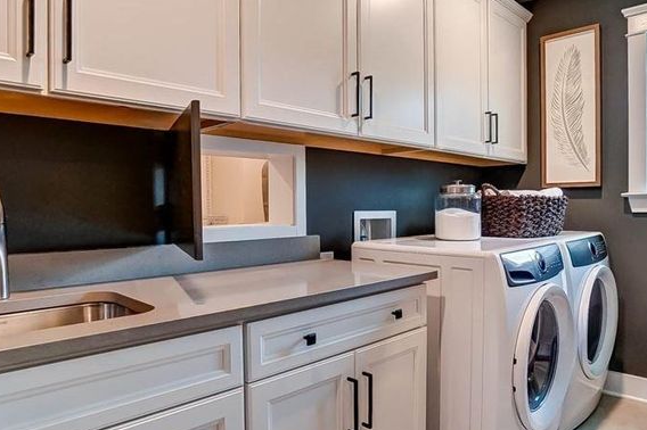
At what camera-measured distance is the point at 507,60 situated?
2.68 meters

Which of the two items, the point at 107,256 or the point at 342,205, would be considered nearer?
the point at 107,256

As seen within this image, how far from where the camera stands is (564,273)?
1949mm

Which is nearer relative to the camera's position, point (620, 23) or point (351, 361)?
point (351, 361)

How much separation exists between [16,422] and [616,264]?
291cm

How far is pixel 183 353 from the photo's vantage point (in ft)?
3.44

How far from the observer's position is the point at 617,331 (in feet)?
8.57

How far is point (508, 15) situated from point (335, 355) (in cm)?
236

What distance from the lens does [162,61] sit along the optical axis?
51.0 inches

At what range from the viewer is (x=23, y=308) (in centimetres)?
124

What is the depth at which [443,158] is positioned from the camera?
2662 mm

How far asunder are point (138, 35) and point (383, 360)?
1.22 metres

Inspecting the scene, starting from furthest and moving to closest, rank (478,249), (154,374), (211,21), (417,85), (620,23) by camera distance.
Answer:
(620,23) > (417,85) > (478,249) > (211,21) > (154,374)

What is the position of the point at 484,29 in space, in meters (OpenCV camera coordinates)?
(0.91, -1.05, 2.46)

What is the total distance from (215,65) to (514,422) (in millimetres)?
1635

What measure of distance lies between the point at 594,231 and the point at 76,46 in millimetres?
2819

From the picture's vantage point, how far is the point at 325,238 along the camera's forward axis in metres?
2.15

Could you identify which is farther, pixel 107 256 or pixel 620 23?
pixel 620 23

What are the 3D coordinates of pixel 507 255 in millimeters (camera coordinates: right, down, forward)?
(682, 147, 1638)

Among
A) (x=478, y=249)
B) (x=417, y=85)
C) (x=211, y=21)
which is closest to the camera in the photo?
(x=211, y=21)

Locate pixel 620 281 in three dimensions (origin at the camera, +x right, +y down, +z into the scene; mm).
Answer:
(1787, 398, 2624)

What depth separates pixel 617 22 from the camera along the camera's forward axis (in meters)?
2.55

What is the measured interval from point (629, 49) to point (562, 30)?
429 millimetres
